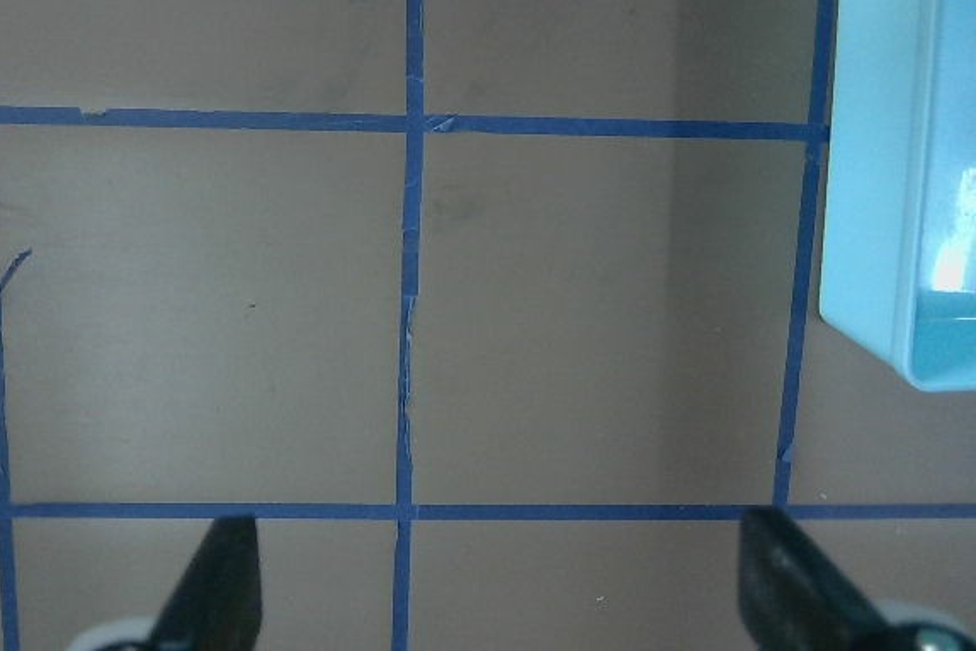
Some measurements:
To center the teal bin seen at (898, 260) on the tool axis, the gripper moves 22.2 centimeters to the right and 2.2 centimeters up.
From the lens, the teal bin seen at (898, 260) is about 40.0 centimeters away.
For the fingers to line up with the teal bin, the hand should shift 22.2 centimeters to the right.
